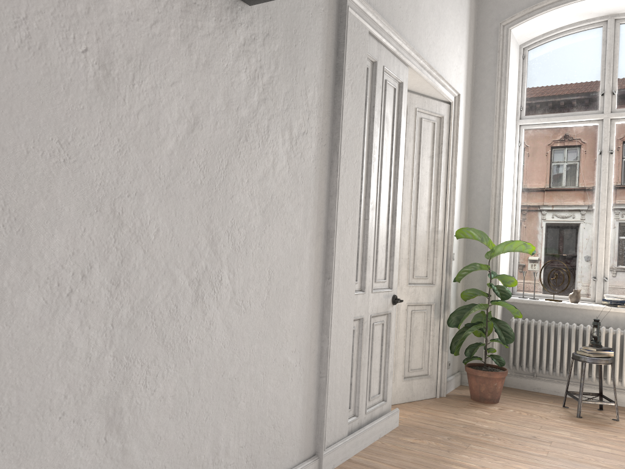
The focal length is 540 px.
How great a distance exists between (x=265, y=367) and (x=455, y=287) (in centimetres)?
327

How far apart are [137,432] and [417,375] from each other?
343 centimetres

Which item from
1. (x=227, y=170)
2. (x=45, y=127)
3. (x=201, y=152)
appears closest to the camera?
(x=45, y=127)

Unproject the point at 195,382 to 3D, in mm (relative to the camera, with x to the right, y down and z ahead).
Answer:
(-495, 607, 2294)

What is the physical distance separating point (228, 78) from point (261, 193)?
0.56 meters

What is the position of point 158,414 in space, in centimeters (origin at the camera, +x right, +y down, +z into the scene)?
(-60, 69, 212)

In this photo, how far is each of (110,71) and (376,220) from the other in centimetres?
232

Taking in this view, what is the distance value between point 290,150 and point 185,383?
1289 millimetres

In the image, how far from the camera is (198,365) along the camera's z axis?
2303 mm

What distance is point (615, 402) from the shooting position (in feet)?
15.4

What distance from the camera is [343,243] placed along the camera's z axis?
3.40m

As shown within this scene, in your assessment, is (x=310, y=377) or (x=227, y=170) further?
(x=310, y=377)

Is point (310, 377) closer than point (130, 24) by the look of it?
No

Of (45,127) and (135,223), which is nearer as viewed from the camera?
(45,127)

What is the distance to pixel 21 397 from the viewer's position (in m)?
1.64

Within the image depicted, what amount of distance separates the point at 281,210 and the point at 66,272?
1243mm

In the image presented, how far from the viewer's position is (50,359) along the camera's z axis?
5.64 ft

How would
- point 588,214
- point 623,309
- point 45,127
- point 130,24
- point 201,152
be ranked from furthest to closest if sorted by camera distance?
point 588,214, point 623,309, point 201,152, point 130,24, point 45,127

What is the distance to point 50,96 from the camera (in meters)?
1.69

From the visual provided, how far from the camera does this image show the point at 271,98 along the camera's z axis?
2.68 metres

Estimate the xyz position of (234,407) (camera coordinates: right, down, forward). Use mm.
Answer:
(-363, 783, 2525)

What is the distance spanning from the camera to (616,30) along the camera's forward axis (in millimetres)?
5562

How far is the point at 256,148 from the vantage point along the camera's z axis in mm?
2596
